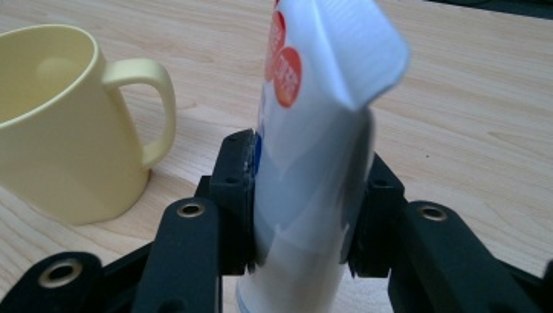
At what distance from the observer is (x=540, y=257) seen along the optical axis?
188 millimetres

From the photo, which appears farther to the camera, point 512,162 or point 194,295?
point 512,162

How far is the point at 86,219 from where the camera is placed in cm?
20.8

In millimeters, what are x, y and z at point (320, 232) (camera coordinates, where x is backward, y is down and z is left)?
(-72, 16, -9)

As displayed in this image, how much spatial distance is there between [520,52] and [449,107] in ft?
0.334

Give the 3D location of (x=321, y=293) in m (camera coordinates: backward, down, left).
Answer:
(-0.085, 0.035, -0.011)

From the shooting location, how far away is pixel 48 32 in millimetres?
185

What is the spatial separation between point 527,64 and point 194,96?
11.22 inches

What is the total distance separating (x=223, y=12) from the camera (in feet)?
1.217

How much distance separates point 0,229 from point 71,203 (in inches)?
2.98

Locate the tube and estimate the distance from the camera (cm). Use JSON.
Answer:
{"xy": [316, 118], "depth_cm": 5.9}

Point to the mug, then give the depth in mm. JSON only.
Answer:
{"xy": [49, 125], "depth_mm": 145}

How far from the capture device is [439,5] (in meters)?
0.350

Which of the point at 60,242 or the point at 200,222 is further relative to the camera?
the point at 60,242

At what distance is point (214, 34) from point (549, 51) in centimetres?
30.9

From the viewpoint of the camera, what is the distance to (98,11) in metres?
0.396

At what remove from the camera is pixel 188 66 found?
0.315m

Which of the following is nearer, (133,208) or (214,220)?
(214,220)

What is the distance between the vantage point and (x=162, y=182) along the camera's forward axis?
233 millimetres
